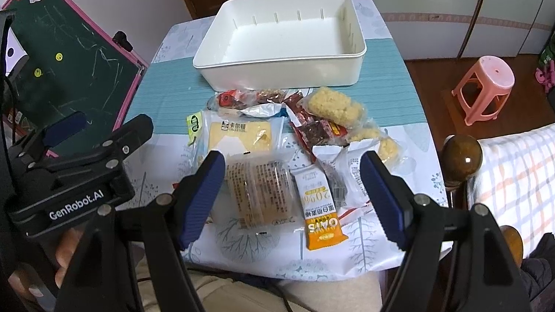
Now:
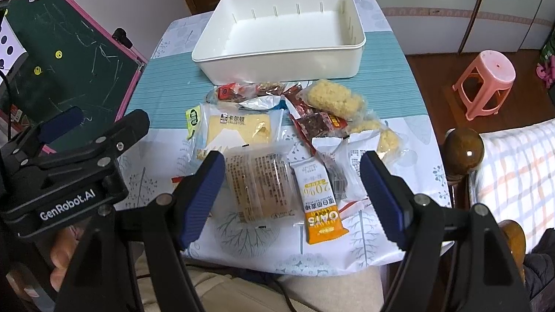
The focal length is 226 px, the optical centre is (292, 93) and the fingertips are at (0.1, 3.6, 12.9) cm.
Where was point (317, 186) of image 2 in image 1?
[318, 193]
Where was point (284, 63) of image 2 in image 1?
[285, 71]
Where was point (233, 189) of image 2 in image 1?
[235, 196]
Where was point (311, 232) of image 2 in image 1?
[311, 239]
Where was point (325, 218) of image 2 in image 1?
[325, 225]
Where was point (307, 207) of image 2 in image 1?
[307, 214]
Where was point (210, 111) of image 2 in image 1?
[211, 118]
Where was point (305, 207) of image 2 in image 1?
[305, 214]
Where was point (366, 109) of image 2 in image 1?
[366, 117]
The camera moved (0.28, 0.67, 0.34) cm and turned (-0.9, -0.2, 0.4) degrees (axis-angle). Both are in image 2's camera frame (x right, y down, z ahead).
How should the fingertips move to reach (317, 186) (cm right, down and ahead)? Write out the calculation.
Match in image 1: (318, 193)
Lens distortion: small
Without the rotation = (318, 193) rotated by (0.9, 0.2, -0.4) degrees = (319, 189)
Disparity in y = 189 - 186 = 3 px, too small to triangulate
Estimated depth ~ 27.9 cm
Right of the camera ~ 3.4 cm
Down from the camera ~ 12.3 cm
From the fingertips = (right, down, depth) - fingertips = (3.4, 12.3, 27.9) - (0.1, 3.6, 12.9) = (3.3, 8.7, 15.0) cm
Is that point where the fingertips would close? no
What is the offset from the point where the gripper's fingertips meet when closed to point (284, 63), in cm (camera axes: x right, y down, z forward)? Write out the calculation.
Match in image 1: (285, 71)
Lens distortion: small
Without the rotation = (285, 71) rotated by (0.9, 0.2, -0.4) degrees = (286, 67)
Disparity in y = 67 - 63 = 4 px, too small to triangulate
Estimated depth ~ 37.7 cm
Right of the camera = (x - centre x) * depth / focal length = (284 - 292) * 37.7 / 226 = -1.3 cm
Down from the camera = (y - centre y) * depth / focal length = (63 - 93) * 37.7 / 226 = -5.0 cm
From the fingertips = (right, down, depth) - fingertips = (-1.3, -5.0, 37.7) - (0.1, 3.6, 12.9) = (-1.4, -8.6, 24.8) cm
Is that point where the fingertips would close? no
